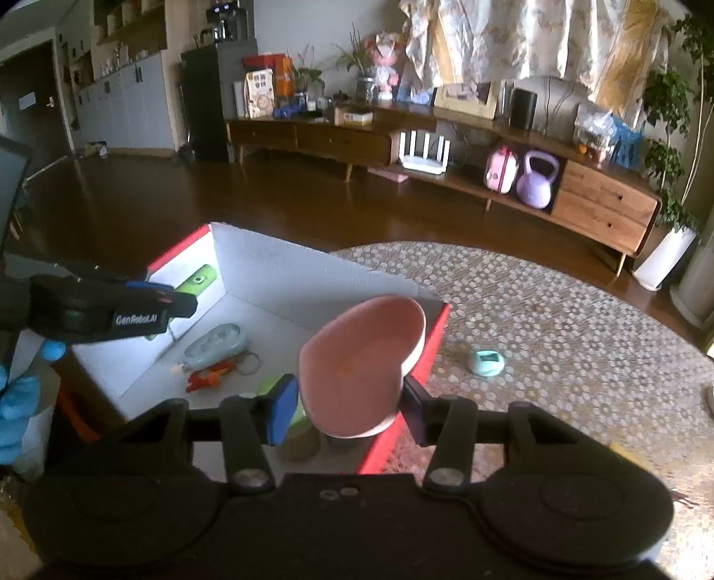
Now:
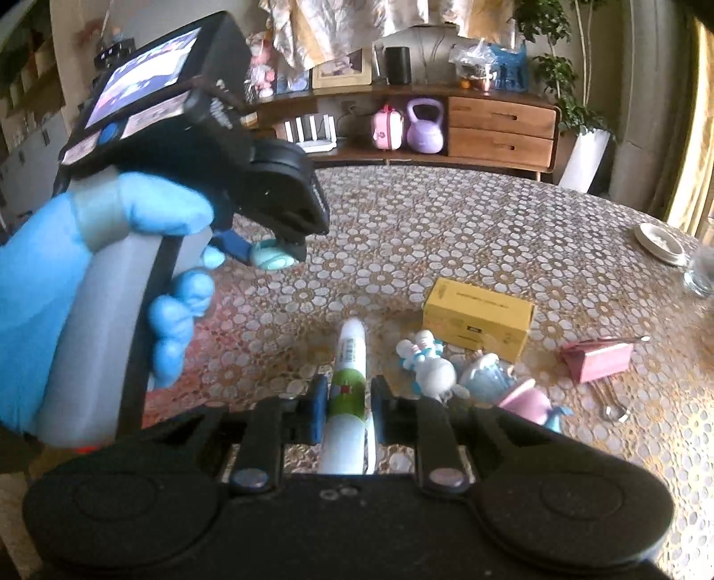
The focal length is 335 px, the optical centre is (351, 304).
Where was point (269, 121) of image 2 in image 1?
[384, 127]
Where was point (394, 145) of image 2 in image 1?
[503, 189]
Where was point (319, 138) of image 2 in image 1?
[430, 157]
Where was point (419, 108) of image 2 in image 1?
[535, 161]
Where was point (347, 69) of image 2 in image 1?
[473, 96]
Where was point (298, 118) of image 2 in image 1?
[413, 132]
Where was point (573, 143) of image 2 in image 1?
[663, 236]
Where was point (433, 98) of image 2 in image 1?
[552, 156]
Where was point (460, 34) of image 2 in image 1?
[589, 97]
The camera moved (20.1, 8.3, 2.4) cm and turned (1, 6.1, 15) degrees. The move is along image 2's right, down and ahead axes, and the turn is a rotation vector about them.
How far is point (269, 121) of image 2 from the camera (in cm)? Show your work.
Match in image 1: (384, 127)
Lens distortion: too large to triangulate
Depth: about 156.5 cm
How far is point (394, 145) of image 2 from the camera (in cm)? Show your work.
Match in image 1: (503, 189)
Lens distortion: too large to triangulate
Depth: about 143.9 cm
